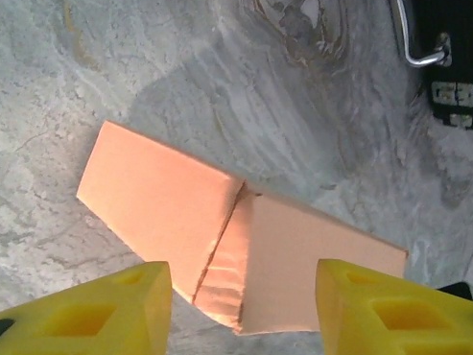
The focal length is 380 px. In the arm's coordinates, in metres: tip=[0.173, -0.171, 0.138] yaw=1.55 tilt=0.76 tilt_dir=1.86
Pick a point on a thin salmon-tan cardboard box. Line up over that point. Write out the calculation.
Thin salmon-tan cardboard box: at (242, 247)
Spot straight below the gripper: (70, 167)
Offset right in the picture ≈ 0.018 m
Offset up in the picture ≈ -0.005 m
Picture right, in the arm's axes = (cos(yaw), sin(yaw)) = (cos(1.55), sin(1.55)) = (0.021, 1.000)
Picture up, in the arm's axes = (-sin(yaw), cos(yaw)) = (-1.000, 0.021)
Move = offset right * picture right + offset up * picture up = 0.018 * (0.021, 1.000) + (-0.005) * (-1.000, 0.021) = (0.005, 0.018) m
New position = tip + move = (0.173, -0.171) + (0.005, 0.018) = (0.178, -0.153) m
Distance to move = sqrt(0.005^2 + 0.018^2) = 0.019 m
Lined up before moving (within 0.02 m)? 0.019 < 0.02, so yes
